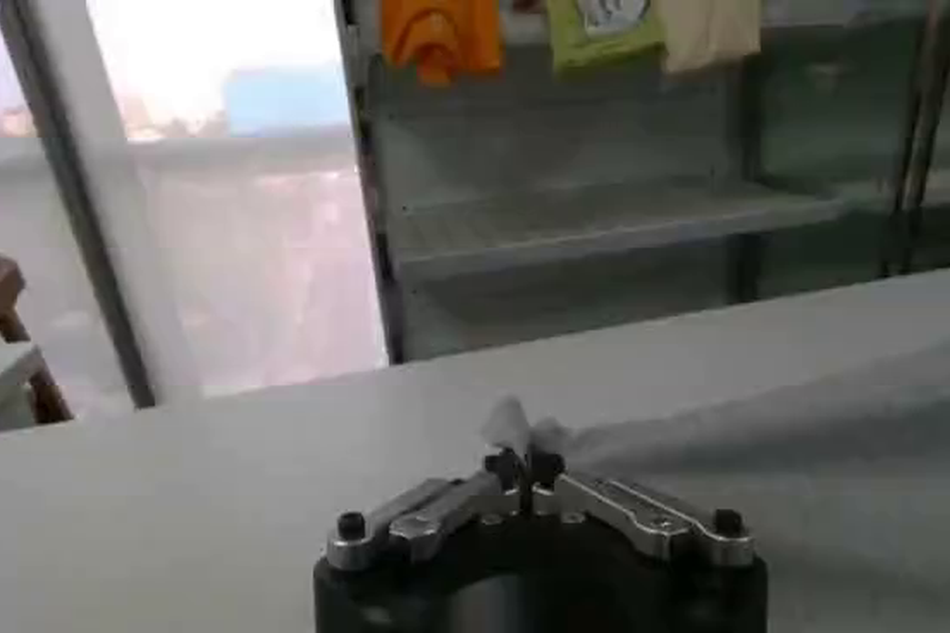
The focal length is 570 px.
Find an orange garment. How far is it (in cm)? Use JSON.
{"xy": [441, 33], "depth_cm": 84.6}
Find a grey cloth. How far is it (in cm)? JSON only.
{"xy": [873, 461], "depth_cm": 29.9}
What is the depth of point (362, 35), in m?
0.948
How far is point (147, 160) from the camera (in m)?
1.384
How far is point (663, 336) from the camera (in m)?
0.465
